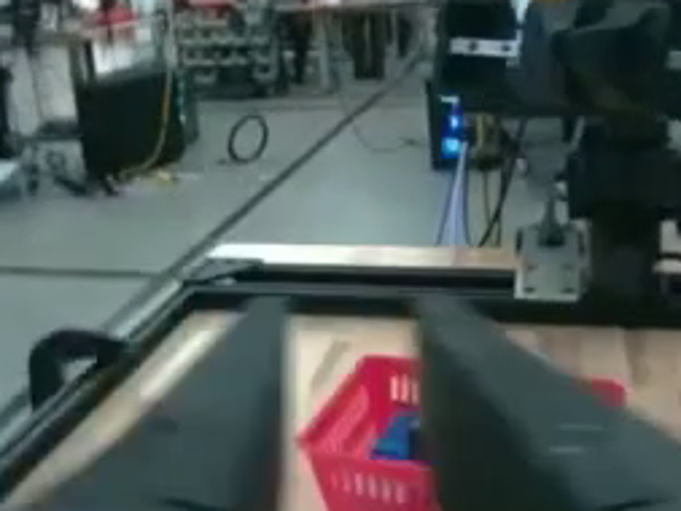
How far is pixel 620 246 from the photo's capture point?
68.5 cm

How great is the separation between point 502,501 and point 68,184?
4.541 meters

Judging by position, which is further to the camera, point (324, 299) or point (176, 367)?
point (324, 299)

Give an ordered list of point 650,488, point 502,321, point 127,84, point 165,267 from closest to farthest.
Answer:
point 650,488
point 502,321
point 165,267
point 127,84

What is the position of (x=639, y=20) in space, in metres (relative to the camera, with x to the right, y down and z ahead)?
(0.155, -0.123, 0.456)

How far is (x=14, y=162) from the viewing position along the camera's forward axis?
4.455m

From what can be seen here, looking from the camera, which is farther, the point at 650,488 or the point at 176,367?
the point at 176,367

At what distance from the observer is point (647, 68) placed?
1.529 ft

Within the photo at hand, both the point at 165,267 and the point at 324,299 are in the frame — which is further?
the point at 165,267

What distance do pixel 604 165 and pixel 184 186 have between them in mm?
3743

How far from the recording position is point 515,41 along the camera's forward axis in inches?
20.94

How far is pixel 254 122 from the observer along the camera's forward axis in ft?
17.521

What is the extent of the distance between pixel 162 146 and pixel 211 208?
0.768 meters

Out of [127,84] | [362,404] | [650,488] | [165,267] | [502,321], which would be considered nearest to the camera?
[650,488]

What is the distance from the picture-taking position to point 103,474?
63 mm

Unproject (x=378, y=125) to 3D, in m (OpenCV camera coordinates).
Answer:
(0.212, -0.776, 5.126)

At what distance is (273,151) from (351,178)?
0.765 meters

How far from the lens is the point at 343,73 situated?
18.634 ft

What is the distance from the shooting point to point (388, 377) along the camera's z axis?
541mm

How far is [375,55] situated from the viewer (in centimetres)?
562.7

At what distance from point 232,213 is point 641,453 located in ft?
12.418

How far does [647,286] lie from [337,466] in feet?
1.119

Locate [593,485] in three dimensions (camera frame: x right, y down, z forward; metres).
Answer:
(0.018, 0.016, 0.065)
